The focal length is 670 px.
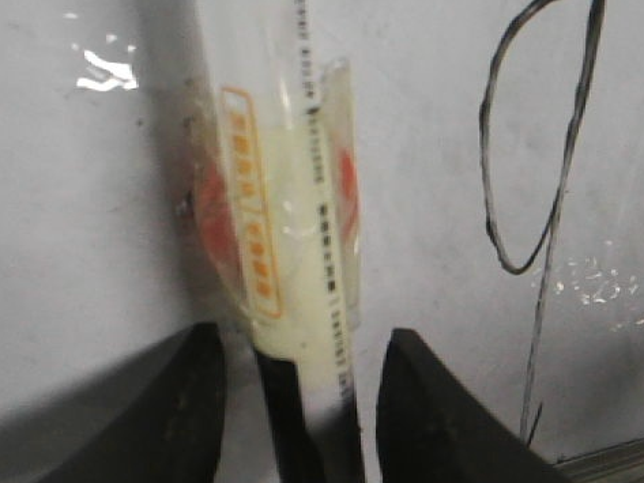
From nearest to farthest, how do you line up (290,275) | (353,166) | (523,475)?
(523,475)
(290,275)
(353,166)

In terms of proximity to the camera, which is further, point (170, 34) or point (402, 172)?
point (402, 172)

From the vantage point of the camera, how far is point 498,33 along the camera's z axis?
135mm

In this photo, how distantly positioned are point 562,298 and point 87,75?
0.432 ft

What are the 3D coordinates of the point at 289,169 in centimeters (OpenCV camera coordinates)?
(-0.5, -1.0, 9.2)

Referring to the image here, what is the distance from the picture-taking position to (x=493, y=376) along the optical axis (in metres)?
0.175

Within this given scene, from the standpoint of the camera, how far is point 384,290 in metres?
0.145

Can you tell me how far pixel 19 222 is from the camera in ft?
0.334

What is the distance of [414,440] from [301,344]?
0.025 metres

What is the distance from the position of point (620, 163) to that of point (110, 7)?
0.426 ft

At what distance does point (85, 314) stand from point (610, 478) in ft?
0.571

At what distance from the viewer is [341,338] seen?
0.349 ft

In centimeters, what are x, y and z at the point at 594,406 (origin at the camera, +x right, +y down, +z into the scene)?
(7.9, 4.8, 20.5)

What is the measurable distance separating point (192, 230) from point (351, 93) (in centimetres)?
3.8

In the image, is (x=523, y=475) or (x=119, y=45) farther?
(x=119, y=45)

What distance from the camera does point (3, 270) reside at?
103 millimetres

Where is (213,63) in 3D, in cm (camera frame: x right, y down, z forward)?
(-1.5, -2.4, 8.9)

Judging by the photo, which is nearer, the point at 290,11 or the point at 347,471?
the point at 290,11

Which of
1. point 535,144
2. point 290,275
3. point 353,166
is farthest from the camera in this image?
point 535,144

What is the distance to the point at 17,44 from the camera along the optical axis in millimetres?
92

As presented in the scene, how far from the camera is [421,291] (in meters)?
0.151

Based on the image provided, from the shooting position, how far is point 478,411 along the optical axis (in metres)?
0.090

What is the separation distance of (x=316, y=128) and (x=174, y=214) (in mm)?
34
